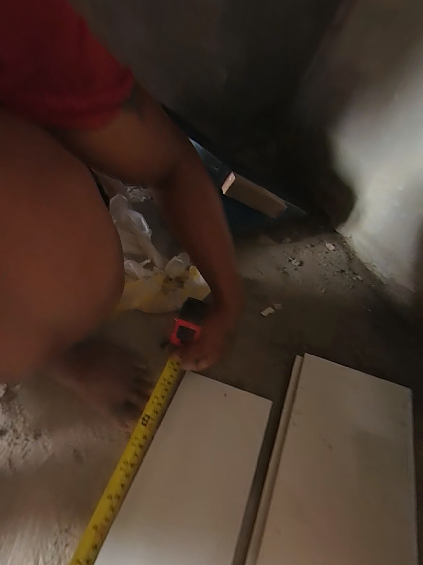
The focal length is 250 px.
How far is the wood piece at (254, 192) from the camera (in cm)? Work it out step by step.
Edges: (224, 181), (284, 211)
Real size ≈ 13.4 cm
Apparent size = √((284 − 224)² + (211 − 181)²) = 67 px
Distance from the camera = focal length × real size ÷ apparent size = 250 × 13.4 ÷ 67 = 50.0 cm
